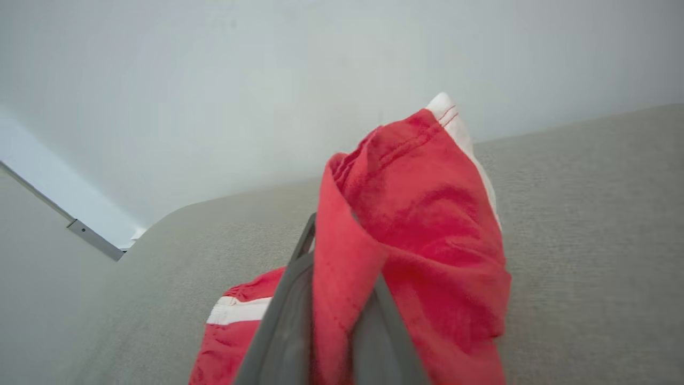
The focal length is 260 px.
1. depth check: the point at (290, 34) beyond the point at (516, 199)? Answer in JSON.
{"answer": true}
2. Which is the more faraway one, the point at (512, 355) or the point at (363, 70)? Answer in JSON.
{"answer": "point at (363, 70)"}
3. How far does the point at (611, 87) lie from the point of view of this shot? Answer in centimeters. A rough figure will do. Answer in JSON.
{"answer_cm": 37}
4. Distance of the point at (125, 324) from the lens? Answer in centimeters. A rough figure will do. Answer in JSON.
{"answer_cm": 37}
5. In the actual world, the point at (210, 52) is how far from the point at (516, 199)? Answer in centimeters. A rough figure will do. Answer in JSON.
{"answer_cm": 56}
